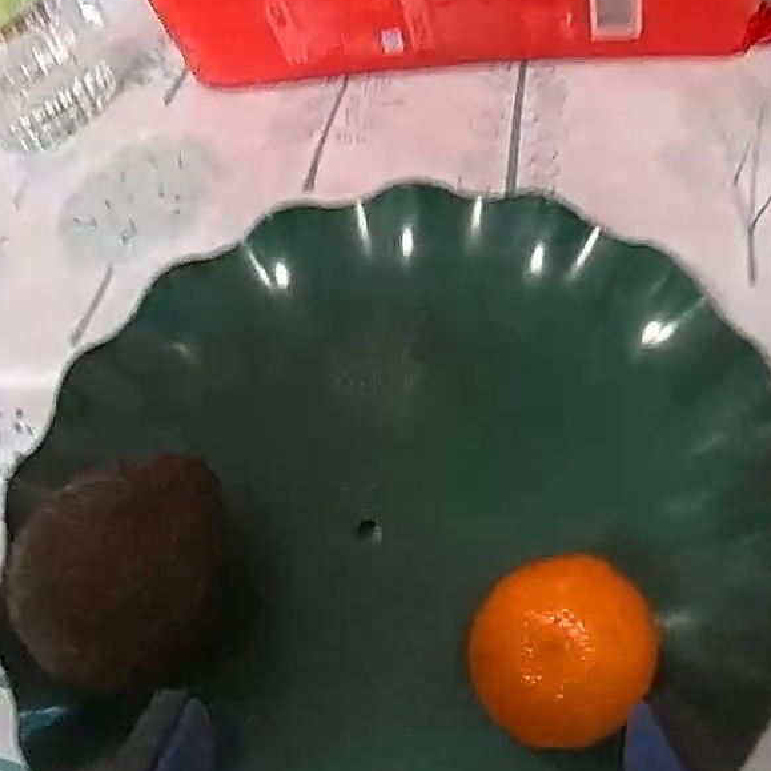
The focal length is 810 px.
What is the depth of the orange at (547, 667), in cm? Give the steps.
Real size ≈ 4.6 cm
Edges: (499, 725), (624, 576)
Size in the image = √((624 - 499)² + (725 - 576)²) = 194 px
Distance = focal length × real size / size in the image = 810 × 4.6 / 194 = 19.2 cm
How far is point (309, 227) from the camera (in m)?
0.28
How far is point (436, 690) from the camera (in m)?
0.21
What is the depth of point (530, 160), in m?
0.31
